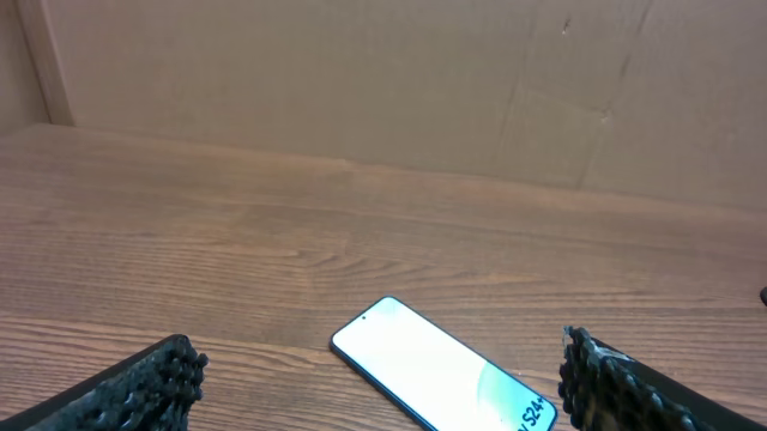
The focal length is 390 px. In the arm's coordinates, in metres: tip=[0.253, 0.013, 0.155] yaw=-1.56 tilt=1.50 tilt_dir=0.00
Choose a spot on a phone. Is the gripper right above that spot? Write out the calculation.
Phone: at (453, 390)
Going straight down, the gripper lands: below the image
Gap right in the image ≈ 0.072 m
Gap up in the image ≈ 0.107 m
Image right, in the arm's axes = (cos(yaw), sin(yaw)) = (cos(-1.56), sin(-1.56)) = (0.011, -1.000)
Image up, in the arm's axes = (-sin(yaw), cos(yaw)) = (1.000, 0.011)
Move = gap right × image right + gap up × image up = 0.072 × (0.011, -1.000) + 0.107 × (1.000, 0.011) = (0.108, -0.071) m
Target = tip + move = (0.253, 0.013) + (0.108, -0.071) = (0.361, -0.058) m
Length of the move = √(0.108² + (-0.071)²) = 0.129 m
Lined up (within 0.02 m)? 0.129 ≥ 0.02, so no
